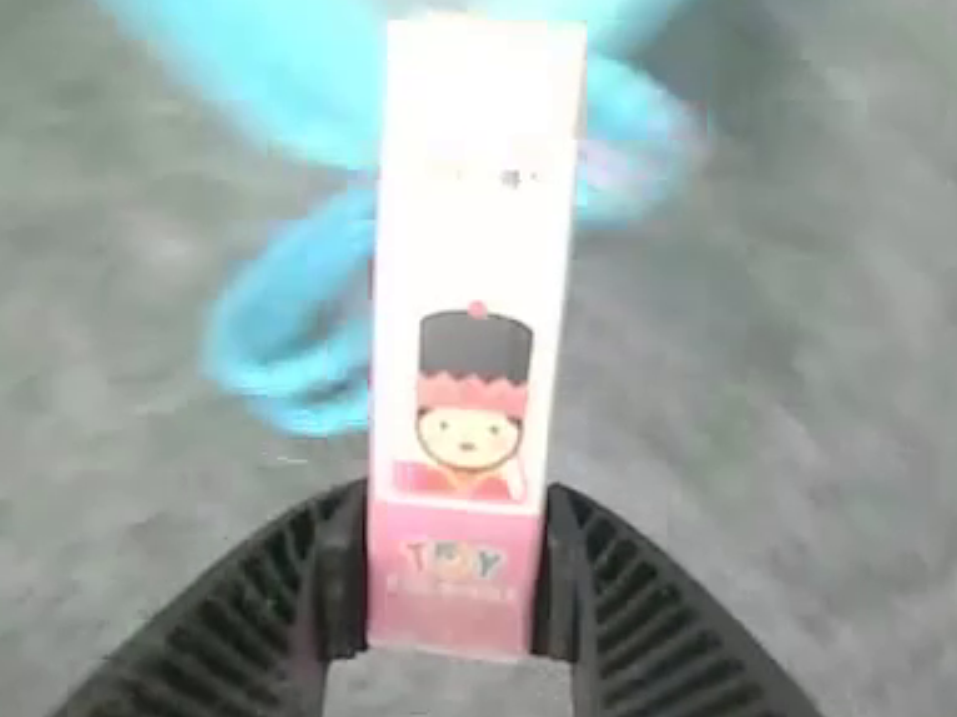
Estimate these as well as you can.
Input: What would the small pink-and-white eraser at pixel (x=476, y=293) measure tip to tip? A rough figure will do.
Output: 7 cm
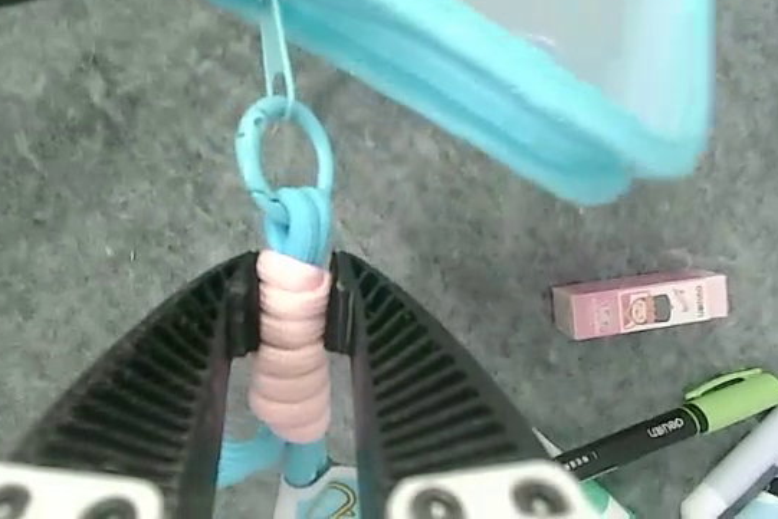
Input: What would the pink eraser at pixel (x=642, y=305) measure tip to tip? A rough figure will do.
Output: 6 cm
